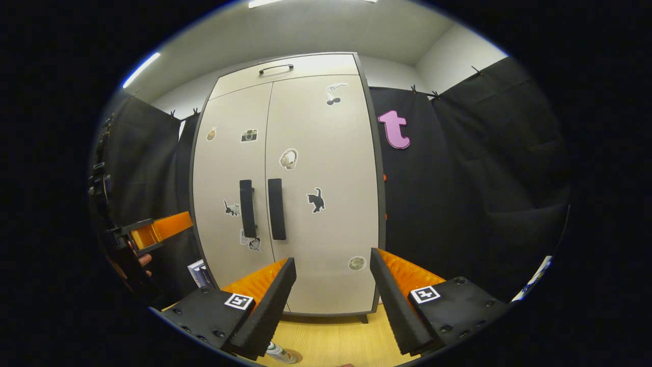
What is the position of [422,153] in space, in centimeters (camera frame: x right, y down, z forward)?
(60.8, -24.5, 89.7)

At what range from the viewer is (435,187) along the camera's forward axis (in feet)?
2.884

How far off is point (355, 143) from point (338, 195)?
0.478 ft

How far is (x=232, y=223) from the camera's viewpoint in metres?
0.372

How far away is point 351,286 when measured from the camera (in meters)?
0.369

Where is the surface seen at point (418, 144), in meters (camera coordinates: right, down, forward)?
(0.594, -0.314, 0.900)

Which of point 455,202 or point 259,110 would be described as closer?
point 259,110

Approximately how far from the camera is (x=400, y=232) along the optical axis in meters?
0.899

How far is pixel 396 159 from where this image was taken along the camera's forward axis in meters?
0.912

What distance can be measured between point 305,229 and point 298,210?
53 mm

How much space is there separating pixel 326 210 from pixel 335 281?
0.227 meters

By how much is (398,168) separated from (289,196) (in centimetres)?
76.7

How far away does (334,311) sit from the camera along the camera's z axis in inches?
14.63

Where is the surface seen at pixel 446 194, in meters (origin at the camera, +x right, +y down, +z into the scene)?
(0.791, 0.056, 0.864)

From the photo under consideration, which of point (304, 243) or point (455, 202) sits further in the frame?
point (455, 202)

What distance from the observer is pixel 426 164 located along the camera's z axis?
892 millimetres

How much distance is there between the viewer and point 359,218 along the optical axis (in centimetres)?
36.7

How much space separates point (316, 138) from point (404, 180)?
73.6 cm

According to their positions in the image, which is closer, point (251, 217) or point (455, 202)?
point (251, 217)

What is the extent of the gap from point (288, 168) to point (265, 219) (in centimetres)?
14.9

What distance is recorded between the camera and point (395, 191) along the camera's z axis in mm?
909
